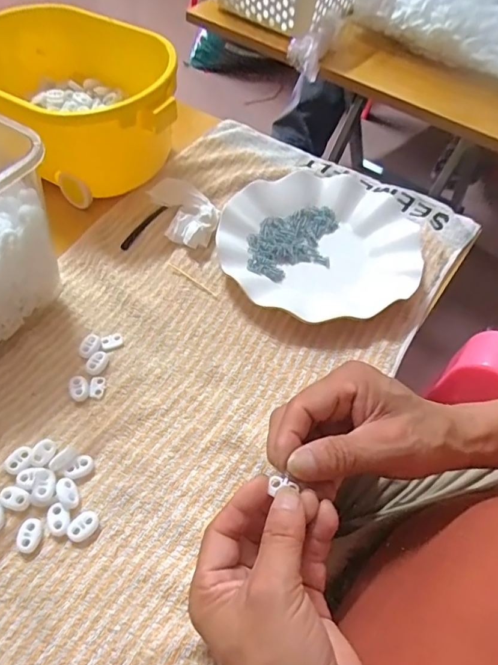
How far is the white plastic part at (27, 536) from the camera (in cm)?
31.2
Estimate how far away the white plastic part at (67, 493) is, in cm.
32.3
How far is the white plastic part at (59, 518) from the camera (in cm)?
31.7
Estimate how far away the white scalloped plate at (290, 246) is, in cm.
44.2
